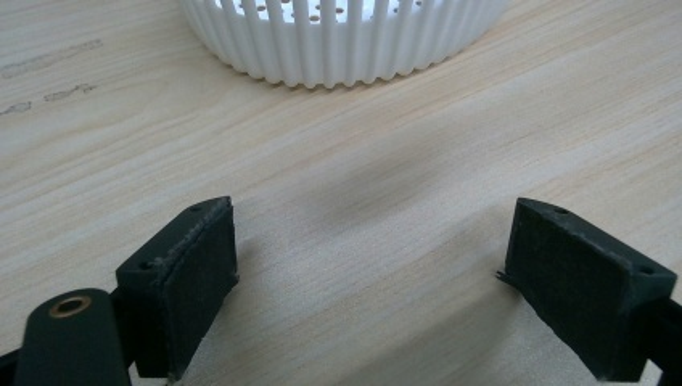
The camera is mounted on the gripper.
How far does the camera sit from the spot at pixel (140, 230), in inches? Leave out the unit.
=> 4.6
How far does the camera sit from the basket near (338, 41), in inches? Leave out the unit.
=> 4.9
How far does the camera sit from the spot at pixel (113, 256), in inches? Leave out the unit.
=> 4.5
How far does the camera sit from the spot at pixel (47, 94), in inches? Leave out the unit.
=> 5.7
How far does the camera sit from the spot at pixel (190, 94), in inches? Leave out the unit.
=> 5.7
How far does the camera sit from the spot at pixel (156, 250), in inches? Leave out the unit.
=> 2.6
